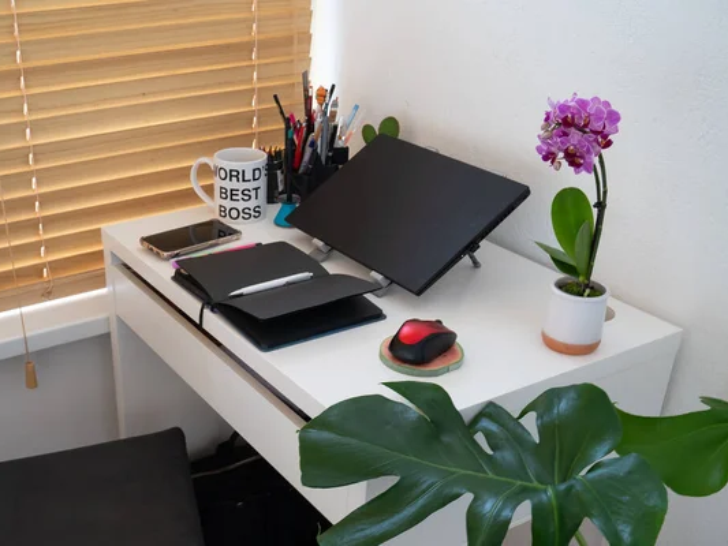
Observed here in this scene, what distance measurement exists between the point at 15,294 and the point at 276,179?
1.49 feet

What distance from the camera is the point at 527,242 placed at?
1.31 m

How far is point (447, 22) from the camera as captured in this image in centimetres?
135

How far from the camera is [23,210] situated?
1386 mm

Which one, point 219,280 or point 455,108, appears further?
point 455,108

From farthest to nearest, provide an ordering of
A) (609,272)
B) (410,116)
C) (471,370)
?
(410,116)
(609,272)
(471,370)

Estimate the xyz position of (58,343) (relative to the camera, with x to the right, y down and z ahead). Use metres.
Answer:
(-0.49, 0.11, 1.42)

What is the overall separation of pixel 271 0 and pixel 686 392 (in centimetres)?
94

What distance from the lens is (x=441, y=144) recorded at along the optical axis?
4.63 feet

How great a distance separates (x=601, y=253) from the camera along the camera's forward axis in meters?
1.20

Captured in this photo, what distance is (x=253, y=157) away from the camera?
1.40 m

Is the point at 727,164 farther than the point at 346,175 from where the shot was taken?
No

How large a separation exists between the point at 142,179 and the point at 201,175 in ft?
0.38

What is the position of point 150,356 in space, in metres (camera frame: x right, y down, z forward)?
(-0.36, 0.14, 1.49)

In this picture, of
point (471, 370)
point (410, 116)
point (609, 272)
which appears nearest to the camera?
point (471, 370)

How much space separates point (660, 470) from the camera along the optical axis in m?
0.84

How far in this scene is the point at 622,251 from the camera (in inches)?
46.1

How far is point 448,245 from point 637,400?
12.2 inches

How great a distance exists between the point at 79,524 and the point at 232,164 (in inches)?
21.8

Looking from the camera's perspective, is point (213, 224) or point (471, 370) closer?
point (471, 370)

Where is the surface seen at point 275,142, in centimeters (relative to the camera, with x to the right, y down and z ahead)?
(-16, -24, 163)

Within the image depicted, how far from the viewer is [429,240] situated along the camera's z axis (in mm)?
1167

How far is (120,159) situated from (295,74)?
357mm
